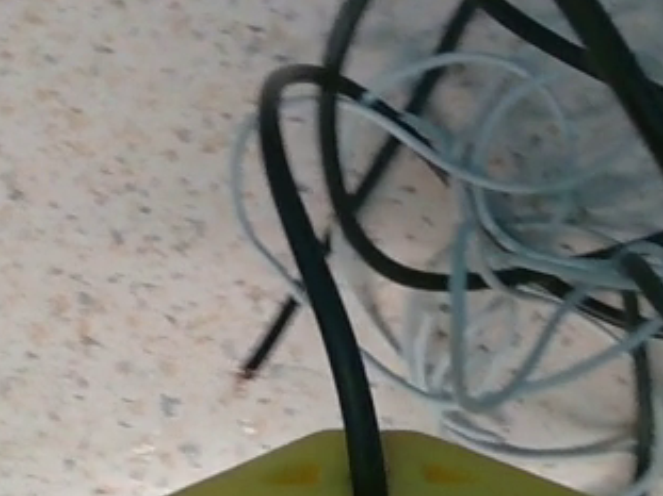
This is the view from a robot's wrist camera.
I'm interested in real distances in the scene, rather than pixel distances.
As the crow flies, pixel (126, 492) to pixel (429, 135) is 4.0 inches.
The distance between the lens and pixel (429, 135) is 6.4 inches.
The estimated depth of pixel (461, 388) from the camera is 6.5 inches.
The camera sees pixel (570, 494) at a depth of 3.0 inches.
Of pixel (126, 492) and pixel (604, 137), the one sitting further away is pixel (126, 492).
